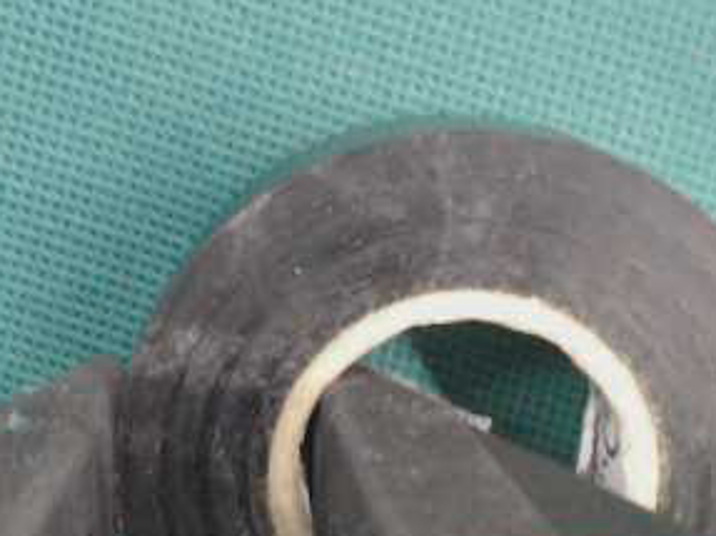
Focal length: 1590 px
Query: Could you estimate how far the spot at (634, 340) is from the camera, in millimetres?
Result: Its depth is about 130 millimetres.
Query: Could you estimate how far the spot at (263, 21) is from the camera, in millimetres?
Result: Its depth is about 161 millimetres.
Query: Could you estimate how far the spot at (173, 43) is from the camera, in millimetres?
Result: Its depth is about 161 millimetres.
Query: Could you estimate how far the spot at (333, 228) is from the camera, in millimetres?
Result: Its depth is about 128 millimetres.
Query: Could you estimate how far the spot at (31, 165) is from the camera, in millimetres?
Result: Its depth is about 162 millimetres.
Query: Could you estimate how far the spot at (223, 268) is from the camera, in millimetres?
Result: Its depth is about 128 millimetres.
